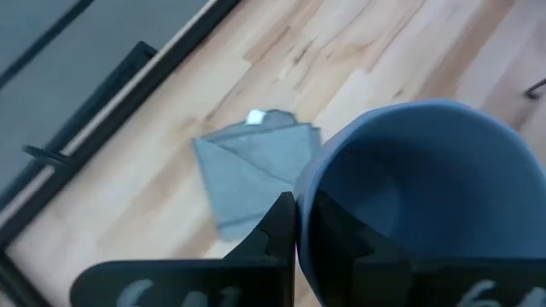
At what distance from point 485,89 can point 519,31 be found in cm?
11.8

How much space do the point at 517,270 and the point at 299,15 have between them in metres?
0.487

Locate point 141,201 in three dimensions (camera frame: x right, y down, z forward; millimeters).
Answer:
(-190, 64, 389)

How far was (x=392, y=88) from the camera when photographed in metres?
0.411

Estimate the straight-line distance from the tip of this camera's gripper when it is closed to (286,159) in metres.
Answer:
0.270

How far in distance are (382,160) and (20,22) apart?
225.3cm

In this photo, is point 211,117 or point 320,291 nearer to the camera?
point 320,291

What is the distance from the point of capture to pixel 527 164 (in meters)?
0.093

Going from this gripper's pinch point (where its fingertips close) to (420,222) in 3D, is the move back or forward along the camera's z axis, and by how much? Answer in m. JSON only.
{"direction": "forward", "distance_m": 0.031}

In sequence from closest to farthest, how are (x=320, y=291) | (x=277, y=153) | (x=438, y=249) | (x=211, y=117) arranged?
(x=320, y=291), (x=438, y=249), (x=277, y=153), (x=211, y=117)

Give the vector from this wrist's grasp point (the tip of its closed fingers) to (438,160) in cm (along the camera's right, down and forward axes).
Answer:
(6.3, -1.7, 1.3)

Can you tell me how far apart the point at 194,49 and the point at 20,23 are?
1.873 meters

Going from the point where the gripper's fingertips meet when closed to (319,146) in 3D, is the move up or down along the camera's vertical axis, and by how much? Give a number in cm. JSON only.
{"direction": "up", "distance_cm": 3.3}

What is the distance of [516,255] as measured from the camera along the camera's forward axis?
0.324ft

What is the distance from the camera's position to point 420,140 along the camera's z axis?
11.9 cm

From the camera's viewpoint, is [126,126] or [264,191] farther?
[126,126]

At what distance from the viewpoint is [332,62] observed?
42.8cm

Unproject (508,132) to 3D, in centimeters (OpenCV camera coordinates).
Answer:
(7.8, -0.8, 9.2)

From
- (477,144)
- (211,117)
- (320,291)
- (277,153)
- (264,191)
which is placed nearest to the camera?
(320,291)

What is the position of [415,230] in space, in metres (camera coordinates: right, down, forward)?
(0.072, 0.038, 0.141)

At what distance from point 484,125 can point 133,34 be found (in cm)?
178.6

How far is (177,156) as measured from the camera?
403mm

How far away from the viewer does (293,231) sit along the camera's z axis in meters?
0.073

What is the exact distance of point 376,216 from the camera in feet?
0.495

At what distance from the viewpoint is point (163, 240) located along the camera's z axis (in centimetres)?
37.3

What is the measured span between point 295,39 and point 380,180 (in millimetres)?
356

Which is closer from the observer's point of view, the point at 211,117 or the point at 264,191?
the point at 264,191
